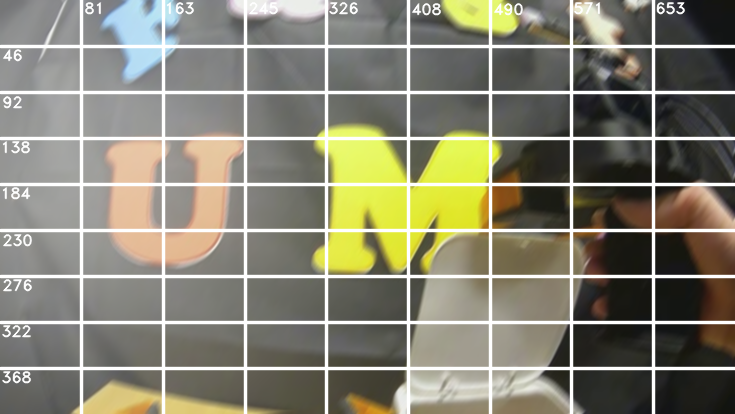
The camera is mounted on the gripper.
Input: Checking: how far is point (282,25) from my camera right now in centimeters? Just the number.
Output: 63.9
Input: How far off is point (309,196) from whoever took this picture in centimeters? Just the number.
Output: 60.7
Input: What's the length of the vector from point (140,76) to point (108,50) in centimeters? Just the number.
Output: 13.6
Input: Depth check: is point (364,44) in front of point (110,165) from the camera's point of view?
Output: No.
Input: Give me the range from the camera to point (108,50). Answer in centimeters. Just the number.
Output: 57.8
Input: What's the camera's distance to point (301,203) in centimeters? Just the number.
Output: 60.4
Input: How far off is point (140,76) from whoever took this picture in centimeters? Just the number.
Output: 58.9
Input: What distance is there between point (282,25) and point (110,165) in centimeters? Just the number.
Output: 47.6
